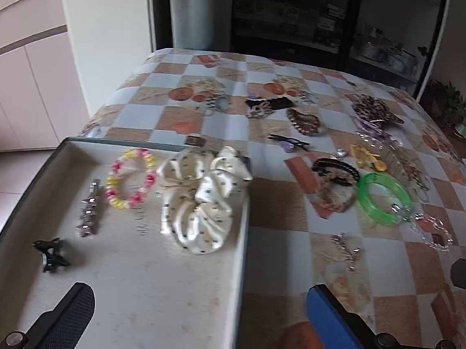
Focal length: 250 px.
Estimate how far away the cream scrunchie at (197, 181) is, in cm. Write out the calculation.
Real size ≈ 8.8 cm
Edges: (203, 150), (208, 252)
Apparent size = √((208 − 203)² + (252 − 150)²) = 102 px
Depth = focal length × real size / apparent size = 250 × 8.8 / 102 = 21.6 cm
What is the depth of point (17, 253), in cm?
19.9
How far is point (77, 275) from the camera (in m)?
0.196
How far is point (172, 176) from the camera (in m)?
0.215
